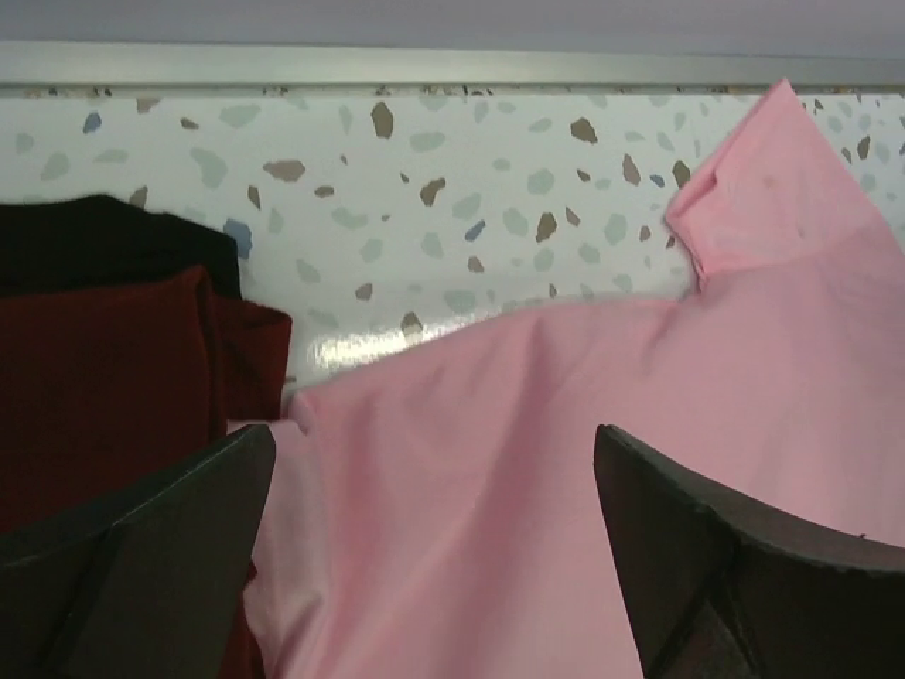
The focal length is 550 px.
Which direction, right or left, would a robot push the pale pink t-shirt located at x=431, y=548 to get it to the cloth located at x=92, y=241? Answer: Left.
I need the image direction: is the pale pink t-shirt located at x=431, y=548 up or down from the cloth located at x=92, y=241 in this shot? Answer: Down.
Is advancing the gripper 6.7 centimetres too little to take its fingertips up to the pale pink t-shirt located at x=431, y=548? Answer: No.
